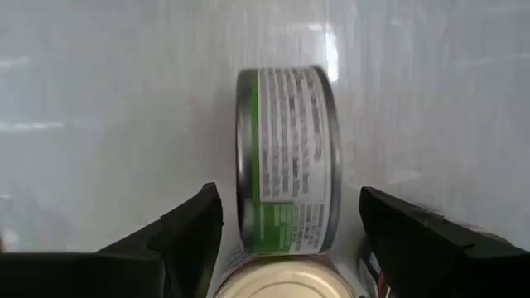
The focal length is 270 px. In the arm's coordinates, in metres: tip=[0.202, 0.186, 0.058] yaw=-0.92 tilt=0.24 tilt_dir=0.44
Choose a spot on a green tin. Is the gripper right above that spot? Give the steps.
Green tin: at (289, 158)
Where the gripper would land: (295, 195)
Error right in the picture ≈ -0.006 m
Error up in the picture ≈ 0.020 m
Picture right, in the arm's axes = (cos(yaw), sin(yaw)) = (cos(-0.92), sin(-0.92)) = (0.606, -0.796)
Picture up, in the arm's axes = (-sin(yaw), cos(yaw)) = (0.796, 0.606)
Move = error right * picture right + error up * picture up = -0.006 * (0.606, -0.796) + 0.020 * (0.796, 0.606) = (0.012, 0.017) m
Target = tip + move = (0.202, 0.186) + (0.012, 0.017) = (0.214, 0.203) m
Length of the move = sqrt(0.012^2 + 0.017^2) = 0.021 m
Lined up (within 0.02 m)? 0.021 >= 0.02, so no
